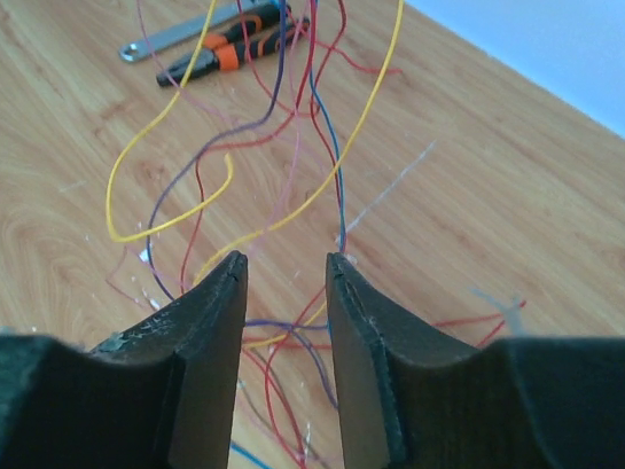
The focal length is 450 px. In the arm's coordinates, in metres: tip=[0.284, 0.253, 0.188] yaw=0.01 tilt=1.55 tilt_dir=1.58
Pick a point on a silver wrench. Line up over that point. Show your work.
Silver wrench: pixel (133, 52)
Going straight down, the gripper lands at: (250, 404)
Error right in the picture ≈ -0.146 m
Error up in the picture ≈ 0.352 m
Picture right, in the arm's axes = (cos(yaw), sin(yaw)) = (cos(0.01), sin(0.01)) = (1.000, 0.010)
Picture up, in the arm's axes = (-sin(yaw), cos(yaw)) = (-0.010, 1.000)
Move = error right × picture right + error up × picture up = -0.146 × (1.000, 0.010) + 0.352 × (-0.010, 1.000) = (-0.150, 0.351) m
Goal = tip + move = (0.284, 0.253) + (-0.150, 0.351) = (0.134, 0.604) m
Length of the move = √((-0.150)² + 0.351²) = 0.382 m
Already lined up (within 0.02 m)? 0.382 ≥ 0.02, so no
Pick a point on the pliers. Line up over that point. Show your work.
Pliers: pixel (225, 48)
Going straight down, the gripper lands at: (250, 404)
Error right in the picture ≈ -0.047 m
Error up in the picture ≈ 0.346 m
Picture right, in the arm's axes = (cos(yaw), sin(yaw)) = (cos(0.01), sin(0.01)) = (1.000, 0.010)
Picture up, in the arm's axes = (-sin(yaw), cos(yaw)) = (-0.010, 1.000)
Move = error right × picture right + error up × picture up = -0.047 × (1.000, 0.010) + 0.346 × (-0.010, 1.000) = (-0.050, 0.346) m
Goal = tip + move = (0.284, 0.253) + (-0.050, 0.346) = (0.234, 0.599) m
Length of the move = √((-0.050)² + 0.346²) = 0.350 m
Already lined up (within 0.02 m)? 0.350 ≥ 0.02, so no
